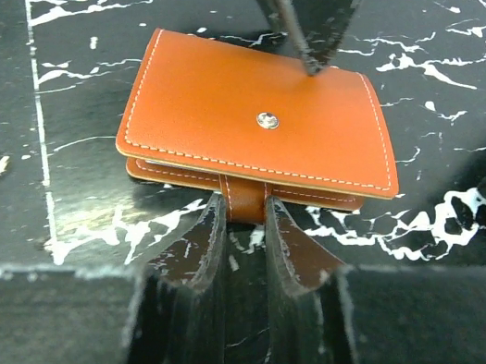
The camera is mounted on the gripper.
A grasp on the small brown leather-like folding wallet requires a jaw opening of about 106 mm.
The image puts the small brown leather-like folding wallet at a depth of 140 mm.
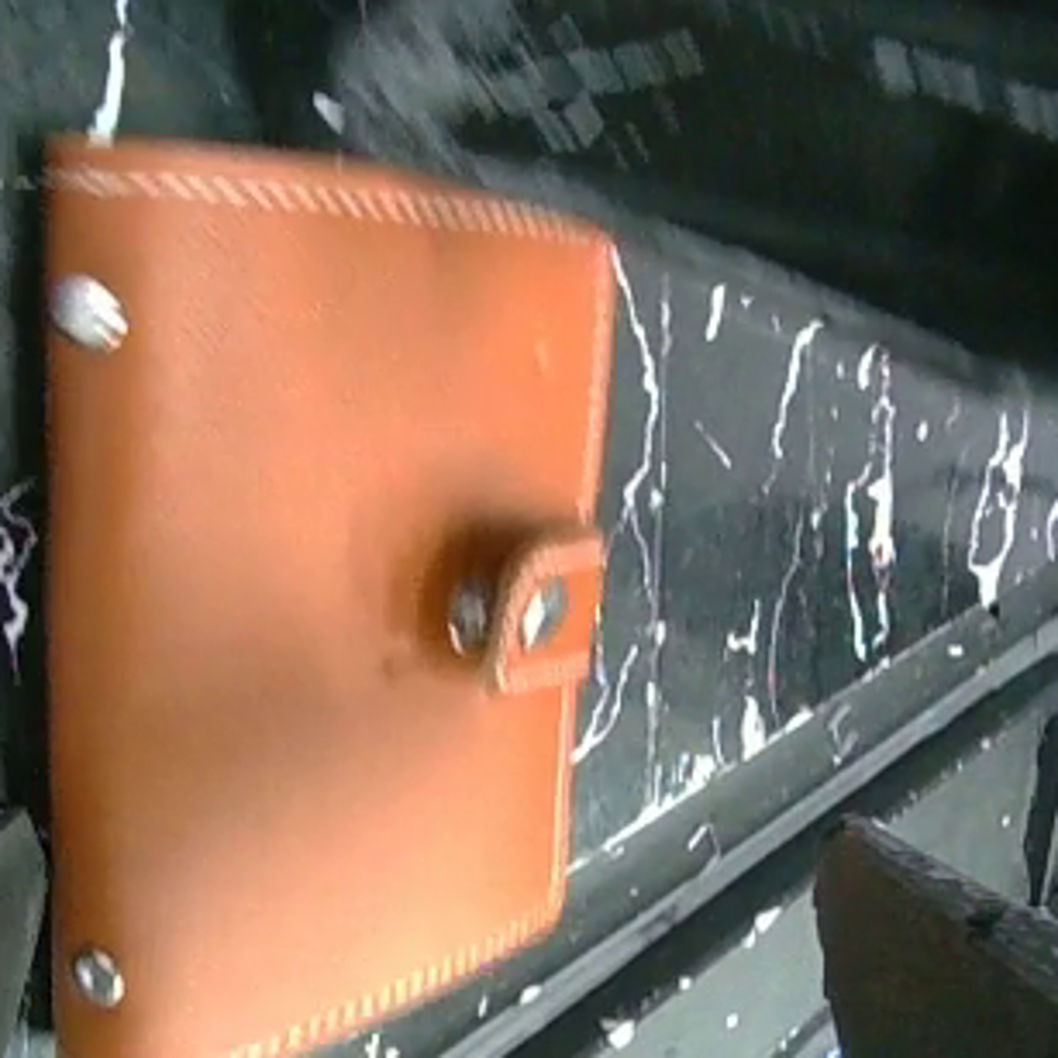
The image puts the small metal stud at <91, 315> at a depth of 130 mm.
